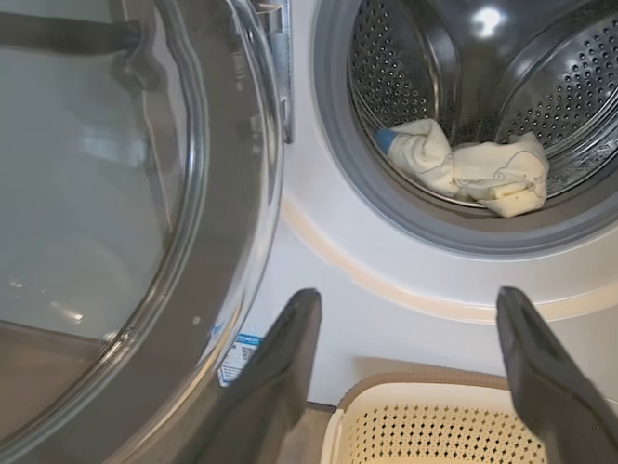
[request] Farther one, pixel x=427, y=91 or pixel x=587, y=72?
A: pixel x=427, y=91
B: pixel x=587, y=72
[reply] A
[request] 80 centimeters: is pixel x=298, y=72 farther than that from the camera?
A: No
B: Yes
[reply] A
[request] Which one is farther, camera-wise: pixel x=300, y=44 or pixel x=402, y=99?
A: pixel x=402, y=99
B: pixel x=300, y=44
[reply] A
[request] What distance separates pixel x=324, y=123 from the camera?
A: 41.3 centimeters
B: 70.6 centimeters
[reply] A
[request] What's the length of the vector from pixel x=324, y=123 to pixel x=587, y=72?
A: 48.0 centimeters
B: 24.7 centimeters
[reply] B
[request] What's the camera's distance to pixel x=436, y=108?
A: 46.8 centimeters
B: 9.5 centimeters
C: 16.2 centimeters
D: 27.5 centimeters
[reply] A
[request] How far does pixel x=427, y=91 sit from pixel x=300, y=44?
A: 26.4 centimeters
B: 8.3 centimeters
C: 14.8 centimeters
[reply] C
